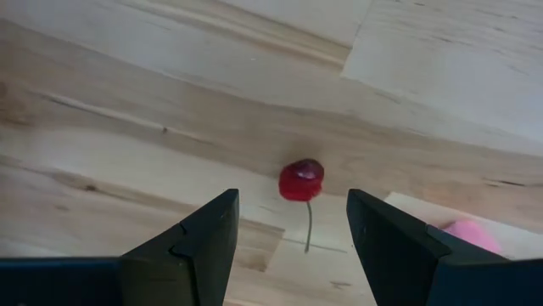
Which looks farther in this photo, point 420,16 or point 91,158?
point 91,158

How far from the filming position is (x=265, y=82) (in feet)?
0.361

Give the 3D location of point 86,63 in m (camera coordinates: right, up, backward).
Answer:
(-0.075, 0.037, -0.109)

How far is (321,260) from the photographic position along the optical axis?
0.553 ft

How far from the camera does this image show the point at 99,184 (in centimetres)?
14.5

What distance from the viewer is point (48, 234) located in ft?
0.554

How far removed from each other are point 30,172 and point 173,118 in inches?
3.54

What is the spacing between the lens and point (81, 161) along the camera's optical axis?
0.137m

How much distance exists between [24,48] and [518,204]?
0.231m

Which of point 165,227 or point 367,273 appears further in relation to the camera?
point 165,227

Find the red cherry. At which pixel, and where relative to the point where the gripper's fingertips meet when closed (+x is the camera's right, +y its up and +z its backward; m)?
(302, 179), offset (0.002, 0.009, -0.008)

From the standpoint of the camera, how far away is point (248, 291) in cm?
19.2

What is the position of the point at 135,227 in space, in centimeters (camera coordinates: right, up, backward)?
(-8.2, -4.2, -16.1)

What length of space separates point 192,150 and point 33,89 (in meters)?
0.071

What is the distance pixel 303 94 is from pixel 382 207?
0.174 ft

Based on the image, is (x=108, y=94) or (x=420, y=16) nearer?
(x=420, y=16)

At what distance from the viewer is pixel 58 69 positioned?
0.112 m

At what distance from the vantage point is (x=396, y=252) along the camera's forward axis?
0.074 m
